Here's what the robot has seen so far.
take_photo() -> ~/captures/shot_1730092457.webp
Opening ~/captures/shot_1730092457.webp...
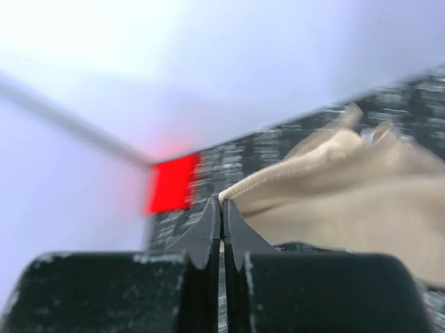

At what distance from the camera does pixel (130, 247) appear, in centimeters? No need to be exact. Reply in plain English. Looks like 101 cm.
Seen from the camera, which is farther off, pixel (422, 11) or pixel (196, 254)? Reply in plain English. I'd go with pixel (422, 11).
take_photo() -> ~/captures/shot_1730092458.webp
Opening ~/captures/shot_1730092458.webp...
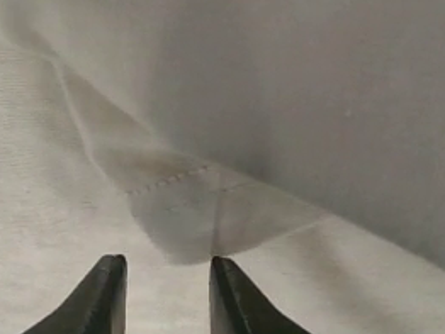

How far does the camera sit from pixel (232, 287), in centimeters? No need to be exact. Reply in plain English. 12 cm, roughly.
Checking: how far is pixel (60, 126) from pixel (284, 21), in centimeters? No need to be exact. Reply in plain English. About 6 cm apart.
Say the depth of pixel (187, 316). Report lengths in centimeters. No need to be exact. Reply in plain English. I'd estimate 18 cm.
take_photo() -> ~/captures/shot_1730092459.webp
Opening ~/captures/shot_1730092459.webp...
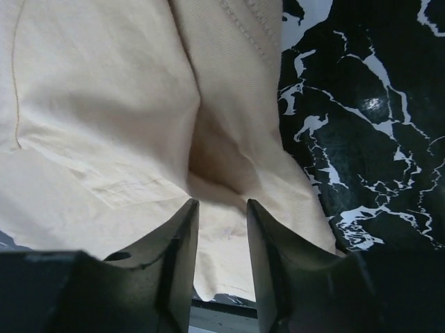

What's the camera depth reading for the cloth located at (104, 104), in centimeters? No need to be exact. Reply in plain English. Estimated at 16 cm.
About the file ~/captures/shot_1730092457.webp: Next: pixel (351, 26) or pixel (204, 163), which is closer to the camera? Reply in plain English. pixel (351, 26)
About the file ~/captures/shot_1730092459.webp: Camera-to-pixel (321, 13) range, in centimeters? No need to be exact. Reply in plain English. I'd estimate 11 cm.
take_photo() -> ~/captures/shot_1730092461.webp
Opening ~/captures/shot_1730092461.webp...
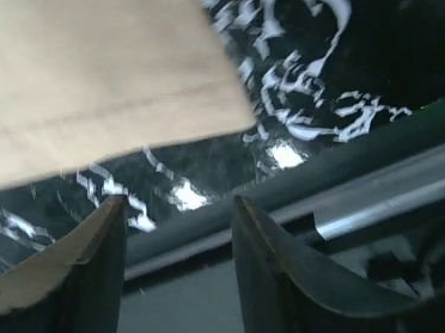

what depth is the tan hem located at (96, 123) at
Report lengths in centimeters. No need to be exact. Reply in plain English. The tan hem located at (96, 123) sits about 19 cm away.
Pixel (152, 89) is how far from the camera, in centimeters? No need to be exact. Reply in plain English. Pixel (152, 89) sits about 18 cm away.
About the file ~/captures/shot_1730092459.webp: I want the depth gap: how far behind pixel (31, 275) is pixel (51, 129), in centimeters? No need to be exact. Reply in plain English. About 15 cm further away.
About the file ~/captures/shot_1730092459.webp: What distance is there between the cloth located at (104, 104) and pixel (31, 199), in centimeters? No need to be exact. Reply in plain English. About 27 cm apart.
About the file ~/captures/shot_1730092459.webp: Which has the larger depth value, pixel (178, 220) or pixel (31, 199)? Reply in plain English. It's pixel (31, 199).
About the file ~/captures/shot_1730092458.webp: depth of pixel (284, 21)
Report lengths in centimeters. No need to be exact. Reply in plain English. About 12 cm from the camera.
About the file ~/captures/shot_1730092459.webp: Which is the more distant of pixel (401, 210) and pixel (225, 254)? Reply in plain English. I'd go with pixel (225, 254).
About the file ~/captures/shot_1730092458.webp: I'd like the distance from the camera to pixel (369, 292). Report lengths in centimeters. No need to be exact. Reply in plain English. Estimated at 17 cm.
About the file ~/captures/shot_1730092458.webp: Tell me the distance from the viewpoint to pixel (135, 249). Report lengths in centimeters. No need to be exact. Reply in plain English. 17 cm from the camera.
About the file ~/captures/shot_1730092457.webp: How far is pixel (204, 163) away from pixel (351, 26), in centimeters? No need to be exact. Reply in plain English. My estimate is 62 cm.
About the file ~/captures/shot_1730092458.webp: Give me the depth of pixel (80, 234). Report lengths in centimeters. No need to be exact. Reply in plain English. The camera is 17 cm from pixel (80, 234).
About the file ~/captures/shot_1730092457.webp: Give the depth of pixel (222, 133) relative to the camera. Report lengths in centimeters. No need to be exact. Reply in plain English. Maybe 93 cm.
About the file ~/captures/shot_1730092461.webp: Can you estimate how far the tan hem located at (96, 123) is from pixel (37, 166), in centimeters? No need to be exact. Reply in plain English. Roughly 4 cm in a straight line.
